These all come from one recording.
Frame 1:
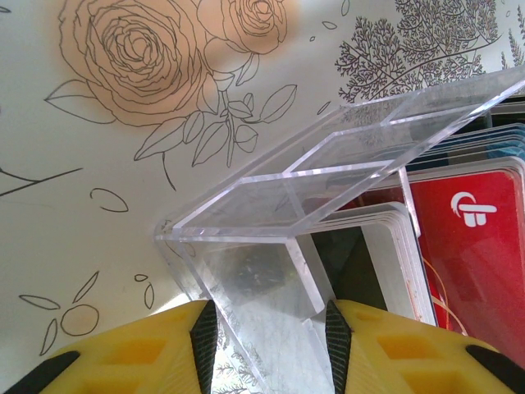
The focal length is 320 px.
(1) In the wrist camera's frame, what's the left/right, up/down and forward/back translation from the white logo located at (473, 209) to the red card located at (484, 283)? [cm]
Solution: Right: 0.7 cm / down: 2.0 cm / forward: 0.7 cm.
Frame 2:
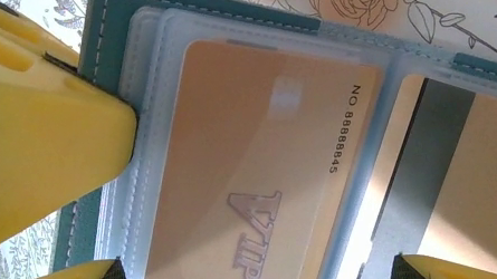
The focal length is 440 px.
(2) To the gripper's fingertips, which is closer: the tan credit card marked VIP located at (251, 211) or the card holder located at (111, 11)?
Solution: The tan credit card marked VIP.
